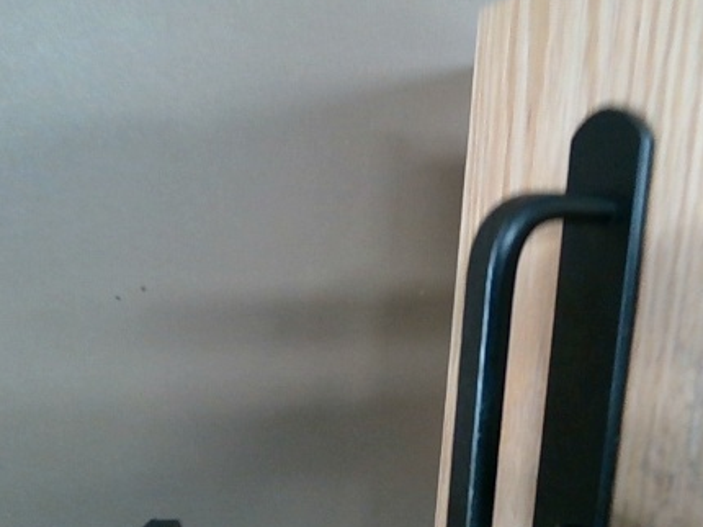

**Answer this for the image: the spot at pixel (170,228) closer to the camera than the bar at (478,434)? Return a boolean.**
False

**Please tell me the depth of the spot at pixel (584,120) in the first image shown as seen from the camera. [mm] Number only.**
177

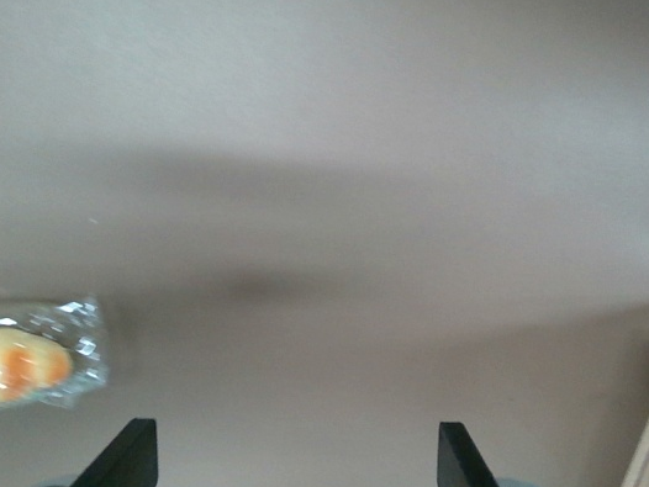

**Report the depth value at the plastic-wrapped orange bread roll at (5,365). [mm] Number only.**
374

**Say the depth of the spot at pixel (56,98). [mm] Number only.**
358

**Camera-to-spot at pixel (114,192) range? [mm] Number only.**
385

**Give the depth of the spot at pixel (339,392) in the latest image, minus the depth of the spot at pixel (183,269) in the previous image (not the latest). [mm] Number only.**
120

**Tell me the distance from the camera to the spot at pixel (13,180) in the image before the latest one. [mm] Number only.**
339

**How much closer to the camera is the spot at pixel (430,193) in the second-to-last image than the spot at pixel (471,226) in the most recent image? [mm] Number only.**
68

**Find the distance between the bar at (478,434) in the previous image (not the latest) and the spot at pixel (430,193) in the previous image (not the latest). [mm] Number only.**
257

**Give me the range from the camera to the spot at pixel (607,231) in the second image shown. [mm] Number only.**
505

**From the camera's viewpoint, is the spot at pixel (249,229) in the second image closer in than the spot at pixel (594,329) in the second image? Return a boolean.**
True

